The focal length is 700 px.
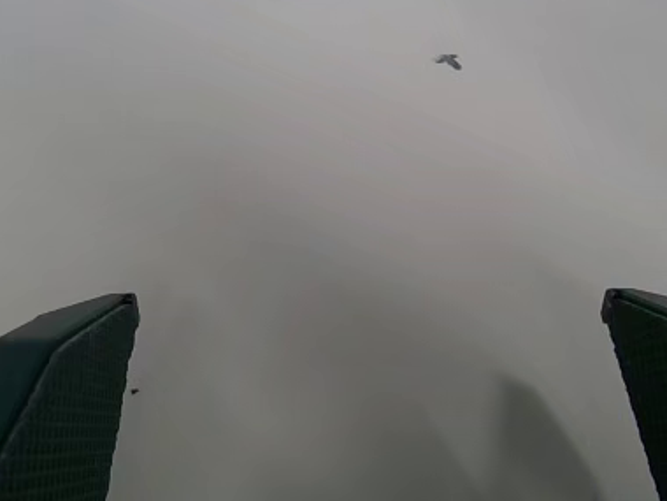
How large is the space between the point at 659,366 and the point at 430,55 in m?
0.143

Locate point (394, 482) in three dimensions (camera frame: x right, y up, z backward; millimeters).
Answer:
(10, -37, -111)

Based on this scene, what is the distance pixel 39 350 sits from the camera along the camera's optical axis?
73 mm

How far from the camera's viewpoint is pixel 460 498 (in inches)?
4.34

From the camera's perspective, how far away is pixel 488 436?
0.118 metres

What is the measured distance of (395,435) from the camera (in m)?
0.117

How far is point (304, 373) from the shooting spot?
0.402 ft

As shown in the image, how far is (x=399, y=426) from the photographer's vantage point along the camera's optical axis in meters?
0.118

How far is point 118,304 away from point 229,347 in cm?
3.2

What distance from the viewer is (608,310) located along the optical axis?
102mm

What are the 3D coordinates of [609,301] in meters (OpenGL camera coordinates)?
(0.040, -0.007, -0.101)

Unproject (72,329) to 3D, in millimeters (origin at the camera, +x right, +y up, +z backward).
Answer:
(-30, -9, -80)

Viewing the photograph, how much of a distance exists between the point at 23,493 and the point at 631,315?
7.8 cm

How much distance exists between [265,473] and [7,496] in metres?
0.054

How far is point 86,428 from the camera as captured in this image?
7.8 cm

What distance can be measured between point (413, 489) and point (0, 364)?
0.067 m

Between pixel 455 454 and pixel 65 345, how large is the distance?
0.223 ft

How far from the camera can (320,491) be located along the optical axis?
10.8 centimetres
